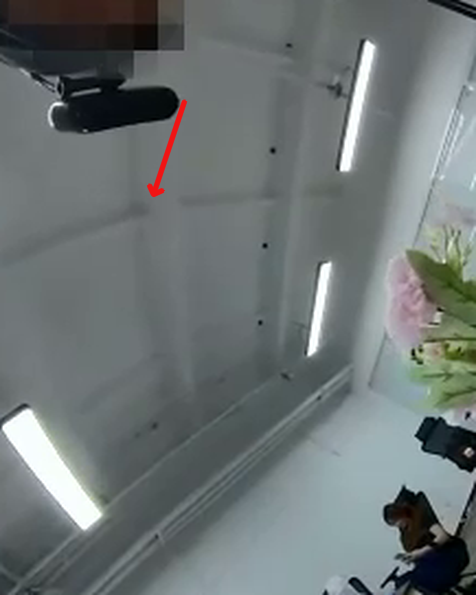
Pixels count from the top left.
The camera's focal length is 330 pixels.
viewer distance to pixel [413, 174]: 3.90 meters
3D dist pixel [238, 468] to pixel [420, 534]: 2.33 meters
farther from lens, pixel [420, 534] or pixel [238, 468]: pixel [238, 468]
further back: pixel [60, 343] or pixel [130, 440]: pixel [130, 440]
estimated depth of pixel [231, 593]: 2.60 meters
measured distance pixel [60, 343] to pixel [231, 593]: 2.90 meters
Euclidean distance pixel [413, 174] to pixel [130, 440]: 4.62 meters
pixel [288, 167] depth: 3.86 meters
